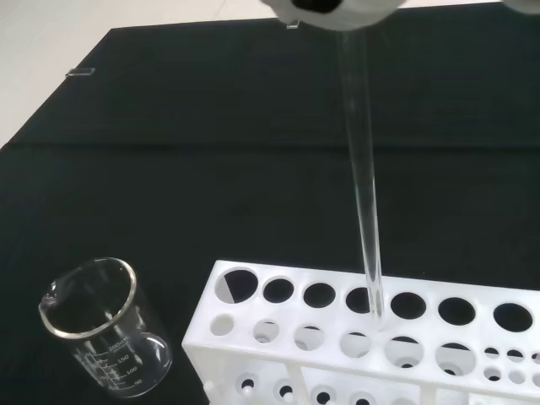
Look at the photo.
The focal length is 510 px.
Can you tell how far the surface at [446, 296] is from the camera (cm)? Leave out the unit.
33.0
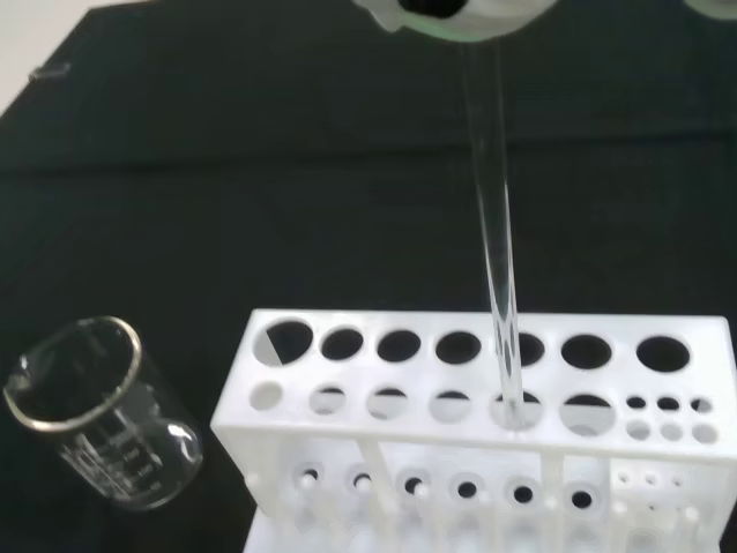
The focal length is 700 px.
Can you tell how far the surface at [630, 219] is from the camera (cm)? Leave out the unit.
48.5
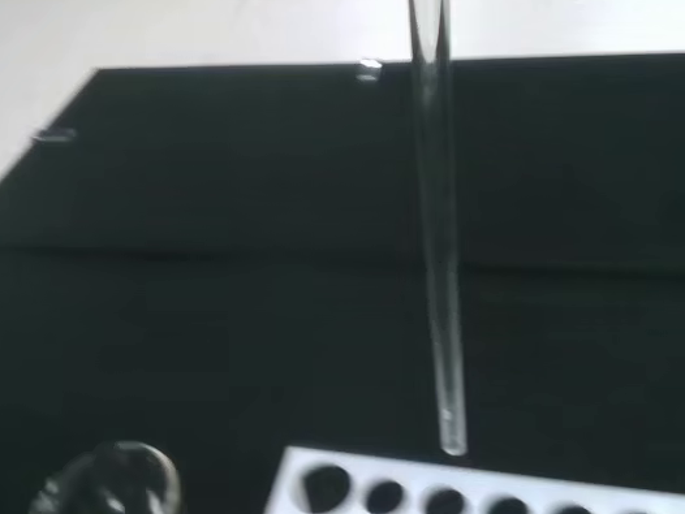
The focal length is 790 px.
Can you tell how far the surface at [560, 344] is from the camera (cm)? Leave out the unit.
55.7
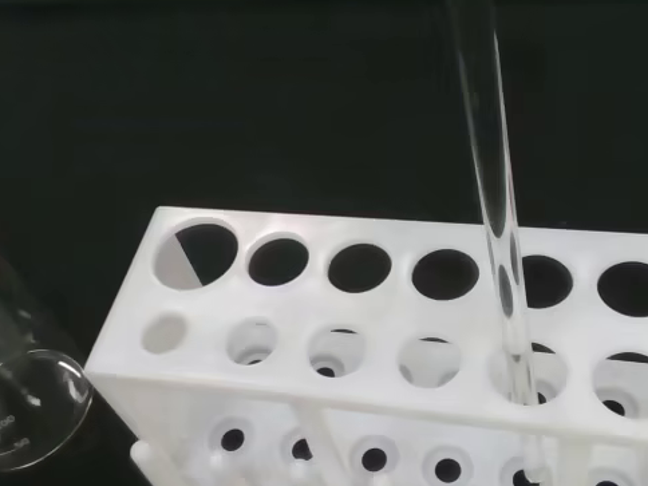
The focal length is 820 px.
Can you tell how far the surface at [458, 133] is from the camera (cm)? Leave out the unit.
42.1
